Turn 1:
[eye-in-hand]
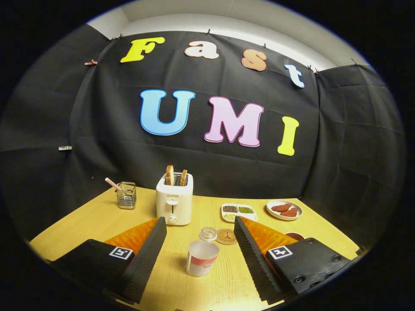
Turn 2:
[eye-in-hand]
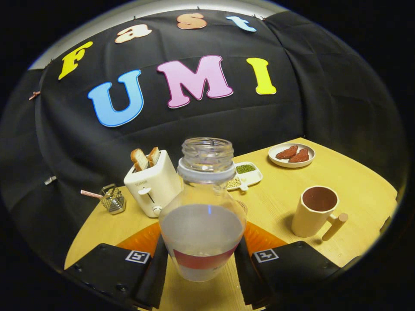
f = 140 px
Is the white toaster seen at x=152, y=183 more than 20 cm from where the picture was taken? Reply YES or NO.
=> YES
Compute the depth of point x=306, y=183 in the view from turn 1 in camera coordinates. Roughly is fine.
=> In camera coordinates, point x=306, y=183 in the view from turn 1 has a depth of 100 cm.
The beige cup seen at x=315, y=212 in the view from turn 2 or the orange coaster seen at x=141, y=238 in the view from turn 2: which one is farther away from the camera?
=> Between the beige cup seen at x=315, y=212 in the view from turn 2 and the orange coaster seen at x=141, y=238 in the view from turn 2, the greater distance from the camera belongs to the beige cup.
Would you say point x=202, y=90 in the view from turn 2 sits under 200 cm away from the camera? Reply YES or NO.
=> YES
